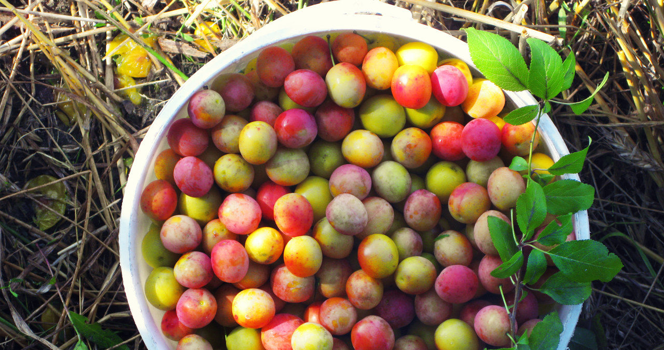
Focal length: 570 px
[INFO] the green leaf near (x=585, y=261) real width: 2.6 cm
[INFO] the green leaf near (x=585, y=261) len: 4.6 cm
